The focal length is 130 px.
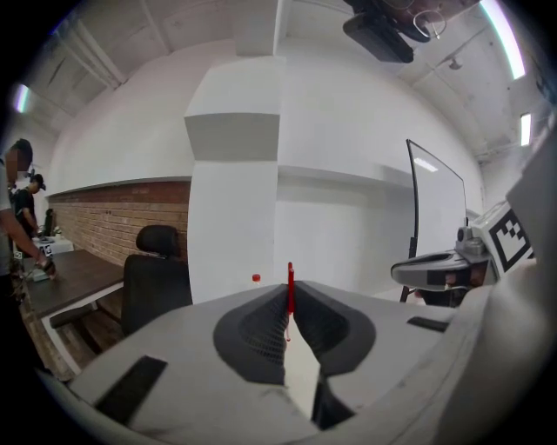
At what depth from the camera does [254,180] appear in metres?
0.544

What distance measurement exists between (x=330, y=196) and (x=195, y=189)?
72.2 centimetres

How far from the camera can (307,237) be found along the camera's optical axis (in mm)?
744

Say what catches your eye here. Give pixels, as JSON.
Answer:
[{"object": "star stick", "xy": [290, 276]}]

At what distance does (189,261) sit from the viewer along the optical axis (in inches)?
20.24

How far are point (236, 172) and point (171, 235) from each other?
51.6 cm

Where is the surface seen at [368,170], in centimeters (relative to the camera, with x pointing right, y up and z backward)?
(48.4, 27.9, -64.1)

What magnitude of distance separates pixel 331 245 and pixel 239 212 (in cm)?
55.8

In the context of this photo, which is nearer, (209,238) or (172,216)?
(209,238)

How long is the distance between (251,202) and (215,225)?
0.183m

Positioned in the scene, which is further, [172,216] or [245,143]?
[172,216]

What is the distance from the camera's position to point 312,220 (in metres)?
0.748

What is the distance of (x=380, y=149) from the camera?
65.8cm

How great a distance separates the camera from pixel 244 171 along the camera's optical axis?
0.540 meters

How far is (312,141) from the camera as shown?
60.3 centimetres

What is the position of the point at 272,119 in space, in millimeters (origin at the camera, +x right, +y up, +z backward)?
(-38, 379, -422)

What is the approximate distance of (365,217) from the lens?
31.29 inches

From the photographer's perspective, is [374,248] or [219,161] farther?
[374,248]
